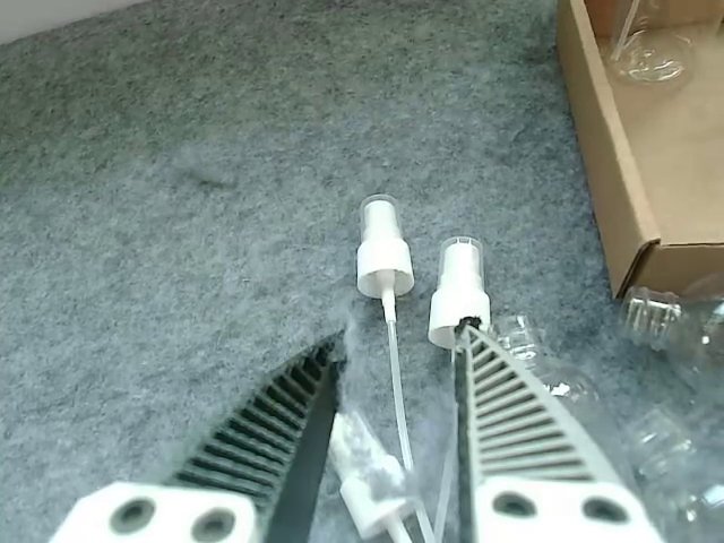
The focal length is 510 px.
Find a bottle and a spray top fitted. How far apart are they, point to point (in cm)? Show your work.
Bottle: pixel (682, 327), depth ≈ 16.9 cm
Spray top fitted: pixel (458, 299), depth ≈ 18.6 cm
Gap in the image plane ≈ 7.1 cm
Depth gap = 18.6 - 16.9 = 1.7 cm
Distance = √(gap in the image plane² + depth gap²) = √(7.1² + 1.7²) = 7.3 cm
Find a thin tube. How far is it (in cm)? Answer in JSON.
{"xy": [423, 519], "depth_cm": 17.0}
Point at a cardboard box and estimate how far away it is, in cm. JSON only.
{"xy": [649, 138], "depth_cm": 22.3}
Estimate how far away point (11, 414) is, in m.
0.22
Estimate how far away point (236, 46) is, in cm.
31.8
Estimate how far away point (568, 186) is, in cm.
22.2
